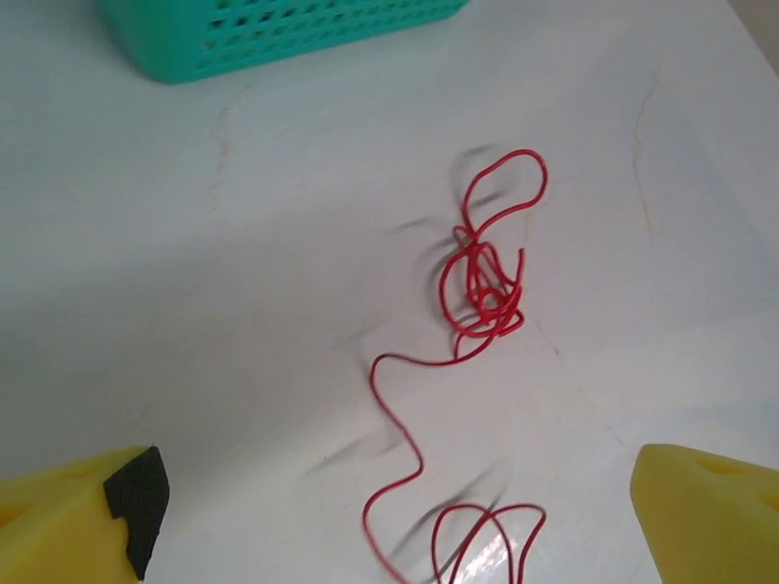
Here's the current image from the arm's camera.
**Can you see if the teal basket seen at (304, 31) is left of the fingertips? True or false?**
True.

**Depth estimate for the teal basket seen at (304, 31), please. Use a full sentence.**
The distance from the camera to the teal basket seen at (304, 31) is 21.0 centimetres.

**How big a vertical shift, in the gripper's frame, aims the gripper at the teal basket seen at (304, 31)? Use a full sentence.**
Seen from the wrist camera, the teal basket seen at (304, 31) sits off the gripper axis vertically, at 8.5 centimetres up.

